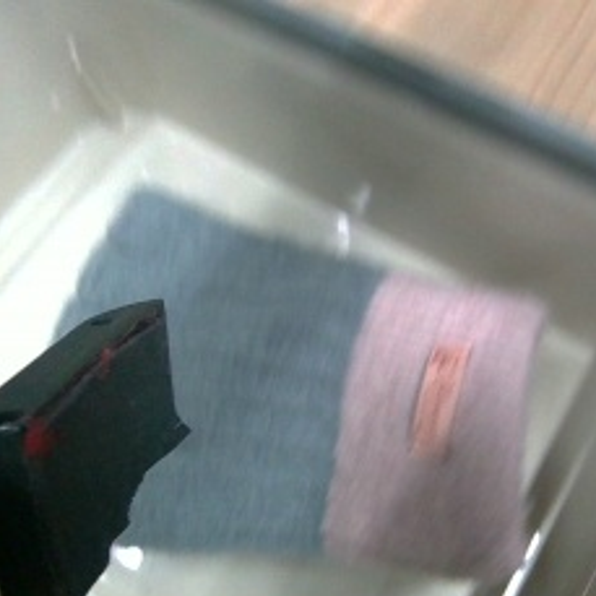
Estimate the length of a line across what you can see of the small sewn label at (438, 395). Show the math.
Physical size: about 3.2 cm
Edge pixels: (425, 457), (450, 343)
Apparent size = sqrt((450 - 425)^2 + (457 - 343)^2) = 117 px
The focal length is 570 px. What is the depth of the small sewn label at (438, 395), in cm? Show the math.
Distance from the camera = focal length * physical size / apparent size = 570 * 3.2 / 117 = 15.6 cm
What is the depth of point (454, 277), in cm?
20.8
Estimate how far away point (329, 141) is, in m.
0.18
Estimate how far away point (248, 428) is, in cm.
16.9
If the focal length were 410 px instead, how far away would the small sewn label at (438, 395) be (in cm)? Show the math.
Distance from the camera = focal length * physical size / apparent size = 410 * 3.2 / 117 = 11.2 cm
